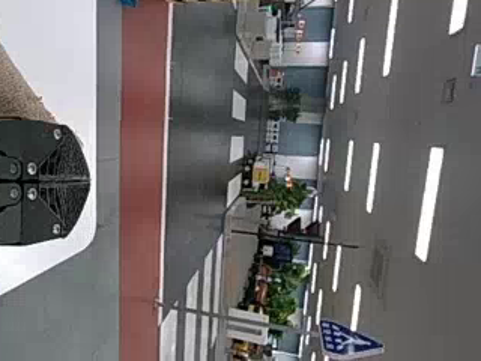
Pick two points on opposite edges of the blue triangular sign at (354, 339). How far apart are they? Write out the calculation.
Actual size ≈ 47.0 cm
Endpoints: (320, 339), (376, 339)
Apparent size = 376 - 320 = 56 px
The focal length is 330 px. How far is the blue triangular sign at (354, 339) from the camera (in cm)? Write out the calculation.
Distance = focal length * actual size / apparent size = 330 * 47.0 / 56 = 277.0 cm
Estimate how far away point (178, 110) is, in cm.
344.4
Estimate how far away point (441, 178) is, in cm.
337.1
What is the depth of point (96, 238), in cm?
208.7
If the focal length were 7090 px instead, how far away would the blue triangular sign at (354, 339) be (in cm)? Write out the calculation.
Distance = focal length * actual size / apparent size = 7090 * 47.0 / 56 = 5950.5 cm
